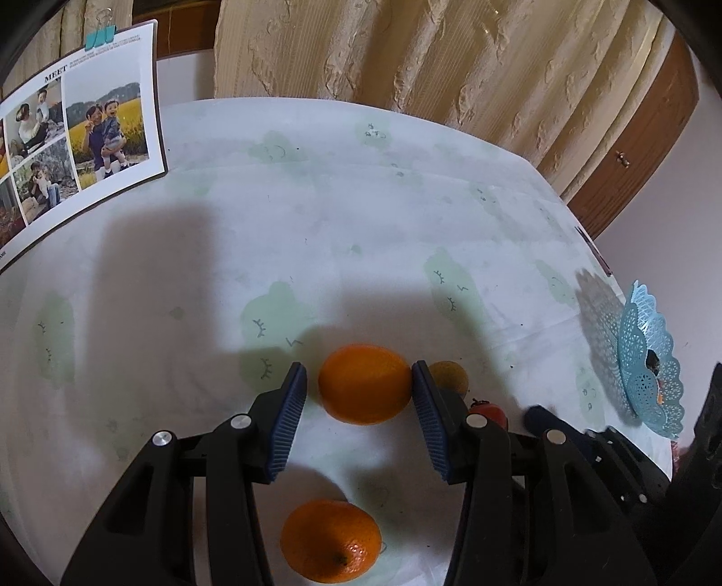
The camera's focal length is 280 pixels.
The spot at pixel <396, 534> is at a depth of 0.097 m.
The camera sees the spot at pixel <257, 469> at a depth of 0.061 m.
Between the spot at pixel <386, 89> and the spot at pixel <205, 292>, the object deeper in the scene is the spot at pixel <386, 89>.
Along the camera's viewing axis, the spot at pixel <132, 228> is 0.144 m out.
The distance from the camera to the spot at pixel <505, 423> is 0.121 m.
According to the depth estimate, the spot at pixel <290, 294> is 0.153 m from the camera.
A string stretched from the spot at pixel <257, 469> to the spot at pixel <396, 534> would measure 0.090 m.
